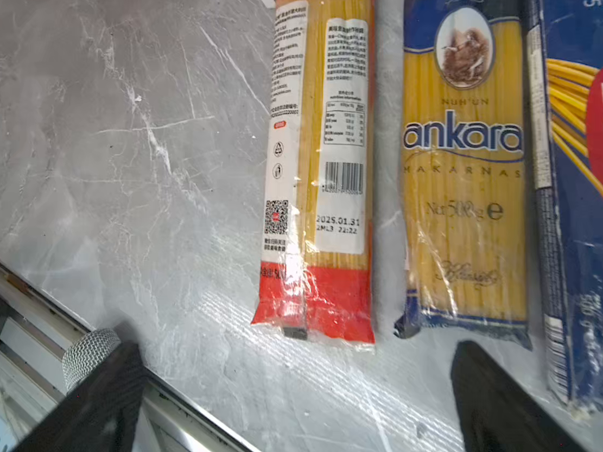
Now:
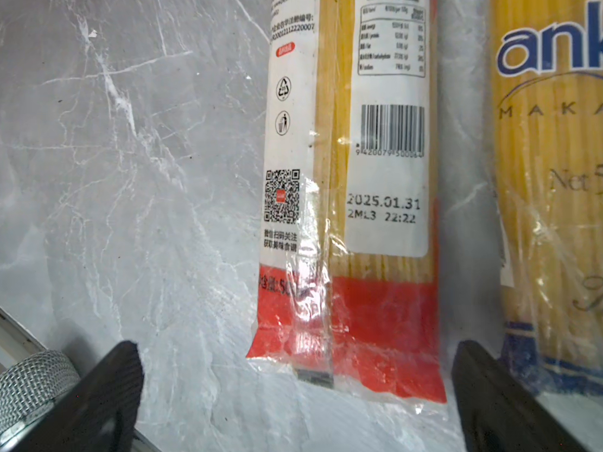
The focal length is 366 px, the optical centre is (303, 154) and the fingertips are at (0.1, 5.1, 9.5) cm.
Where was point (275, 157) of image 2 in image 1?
[272, 192]
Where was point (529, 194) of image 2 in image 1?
[417, 216]
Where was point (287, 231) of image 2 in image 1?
[280, 239]
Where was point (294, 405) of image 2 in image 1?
[281, 355]
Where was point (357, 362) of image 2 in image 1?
[322, 320]
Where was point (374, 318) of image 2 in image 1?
[332, 291]
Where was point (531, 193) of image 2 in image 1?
[418, 216]
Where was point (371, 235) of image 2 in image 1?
[330, 240]
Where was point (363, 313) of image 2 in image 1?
[325, 289]
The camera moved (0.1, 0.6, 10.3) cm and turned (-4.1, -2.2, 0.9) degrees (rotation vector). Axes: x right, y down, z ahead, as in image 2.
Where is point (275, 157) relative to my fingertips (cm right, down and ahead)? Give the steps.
Same point in image 1: (272, 192)
Lens distortion: small
With the camera's turn undone = (272, 192) rotated by (4.1, 2.2, -0.9) degrees = (287, 166)
Parallax in x = 287 - 275 = 12 px
Pixels from centre = 287 - 303 = -16 px
Depth = (focal length × move right - pixels from centre × move ahead) / parallax = (366 × 0.1 - (-16) × 10.3) / 12 = (36.6 - (-164.8)) / 12 = 201.4 / 12 = 16.8 cm
Right of the camera = (x - centre x) × depth / focal length = (275 - 303) × 16.8 / 366 = -1.3 cm
Down from the camera = (y - centre y) × depth / focal length = (157 - 154) × 16.8 / 366 = 0.1 cm
Offset = (right, down, depth) - fingertips = (-1.3, 0.1, 16.8) - (0.1, 5.1, 9.5) = (-1.4, -5.0, 7.3) cm
Between the fingers? no
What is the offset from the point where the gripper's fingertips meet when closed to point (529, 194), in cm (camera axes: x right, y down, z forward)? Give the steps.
Same point in image 1: (417, 216)
Lens distortion: small
With the camera's turn undone = (417, 216) rotated by (4.1, 2.2, -0.9) degrees = (432, 188)
Parallax in x = 432 - 529 = -97 px
Pixels from centre = 432 - 303 = 129 px
Depth = (focal length × move right - pixels from centre × move ahead) / parallax = (366 × 0.1 - 129 × 10.3) / (-97) = (36.6 - 1328.7) / (-97) = -1292.1 / (-97) = 13.3 cm
Right of the camera = (x - centre x) × depth / focal length = (529 - 303) × 13.3 / 366 = 8.2 cm
Down from the camera = (y - centre y) × depth / focal length = (194 - 154) × 13.3 / 366 = 1.5 cm
Offset = (right, down, depth) - fingertips = (8.2, 1.5, 13.3) - (0.1, 5.1, 9.5) = (8.1, -3.6, 3.8) cm
Between the fingers? no
